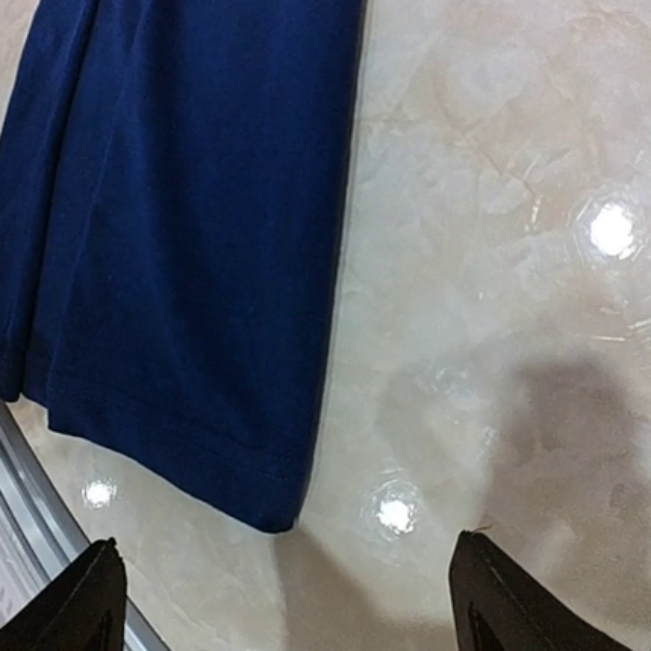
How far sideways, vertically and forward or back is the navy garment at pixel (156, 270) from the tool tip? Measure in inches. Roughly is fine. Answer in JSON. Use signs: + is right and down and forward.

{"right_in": -2, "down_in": -1, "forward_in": 4}

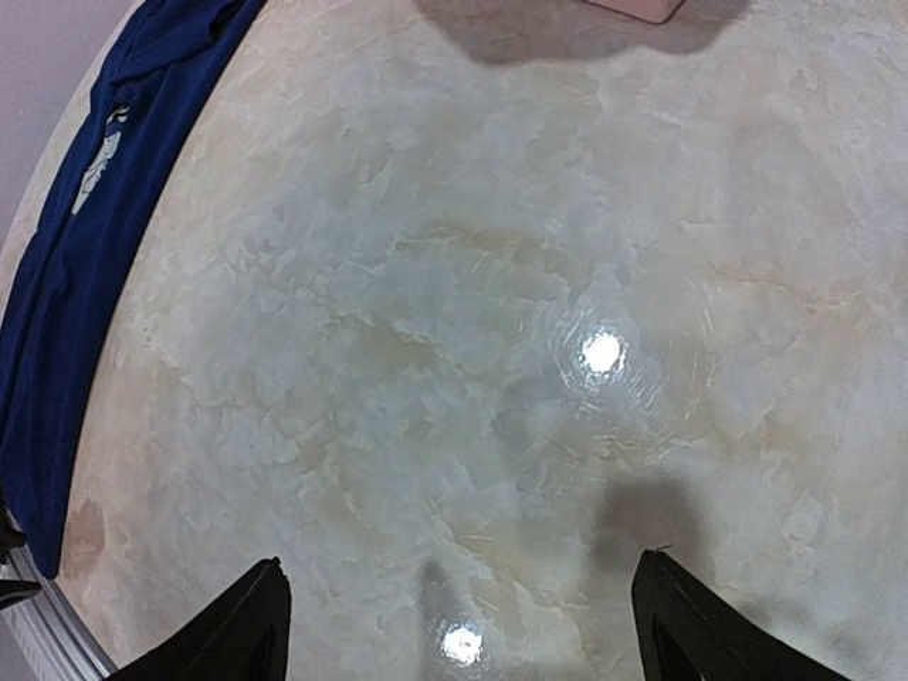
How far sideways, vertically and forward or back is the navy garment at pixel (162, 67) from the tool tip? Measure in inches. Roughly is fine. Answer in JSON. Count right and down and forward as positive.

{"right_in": -9, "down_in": -6, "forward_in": 12}

